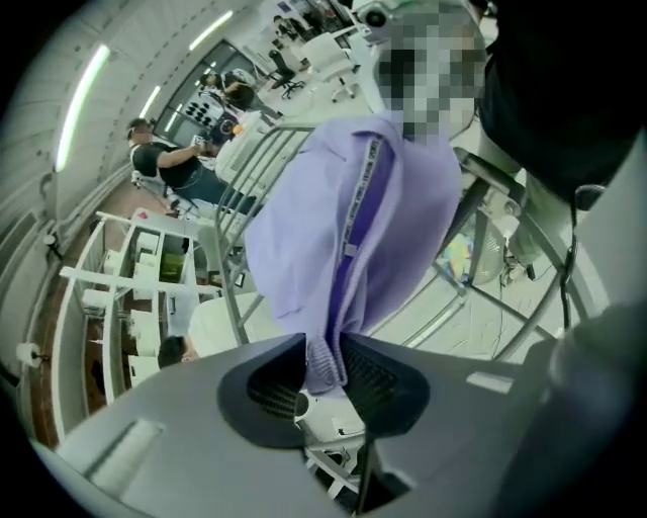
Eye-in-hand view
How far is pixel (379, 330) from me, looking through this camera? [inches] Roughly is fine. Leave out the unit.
37
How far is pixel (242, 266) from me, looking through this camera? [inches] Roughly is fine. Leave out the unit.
13
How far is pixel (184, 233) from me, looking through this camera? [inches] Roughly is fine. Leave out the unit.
71
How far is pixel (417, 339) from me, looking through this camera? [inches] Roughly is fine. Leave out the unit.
31
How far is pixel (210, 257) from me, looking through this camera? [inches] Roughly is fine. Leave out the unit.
43
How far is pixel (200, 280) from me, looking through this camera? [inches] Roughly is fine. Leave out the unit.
77
